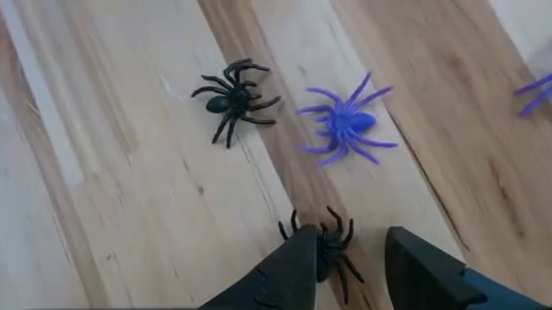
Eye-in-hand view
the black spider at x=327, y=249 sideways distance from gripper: 1cm to the left
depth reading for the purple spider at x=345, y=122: 10cm
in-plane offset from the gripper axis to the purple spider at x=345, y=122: 0cm to the left, 4cm up
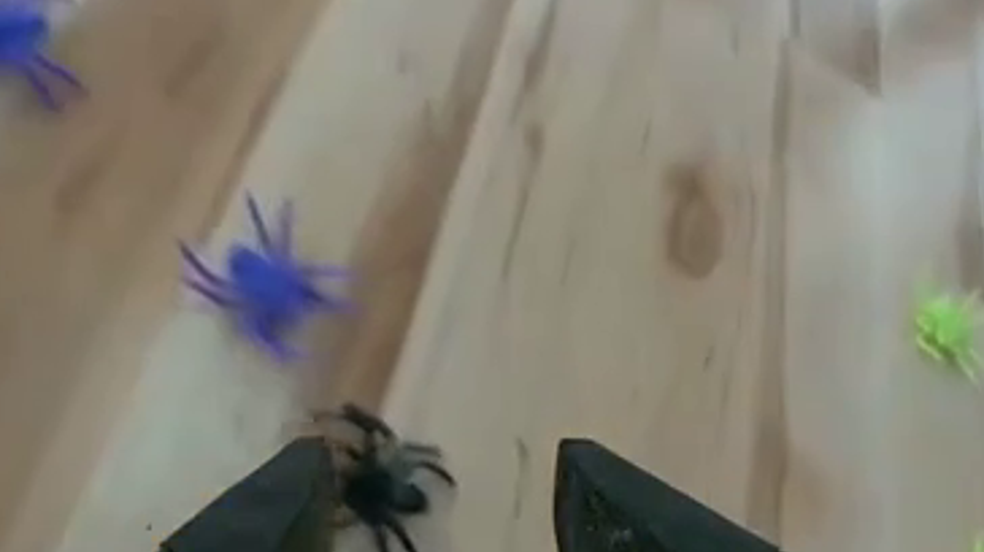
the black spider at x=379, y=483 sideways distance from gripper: 1cm to the left
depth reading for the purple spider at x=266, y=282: 17cm
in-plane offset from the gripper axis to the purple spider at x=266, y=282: 3cm to the left, 1cm up
